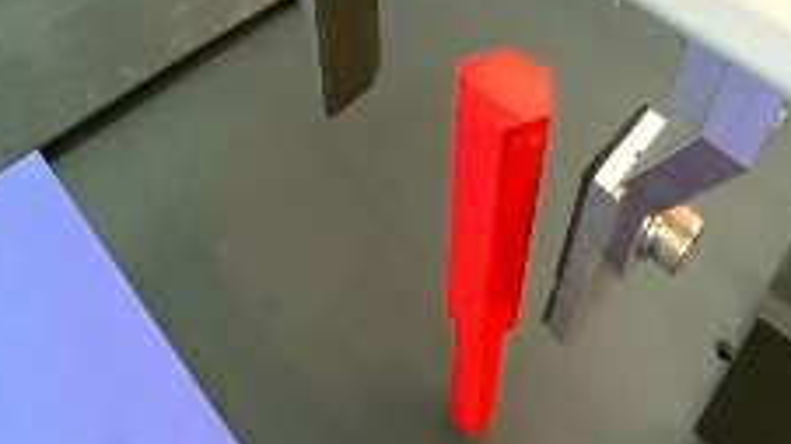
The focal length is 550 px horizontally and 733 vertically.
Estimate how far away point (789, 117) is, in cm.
26.9
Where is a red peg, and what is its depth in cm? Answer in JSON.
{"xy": [505, 103], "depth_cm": 11.2}
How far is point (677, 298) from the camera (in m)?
0.21
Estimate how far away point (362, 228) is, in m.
0.23
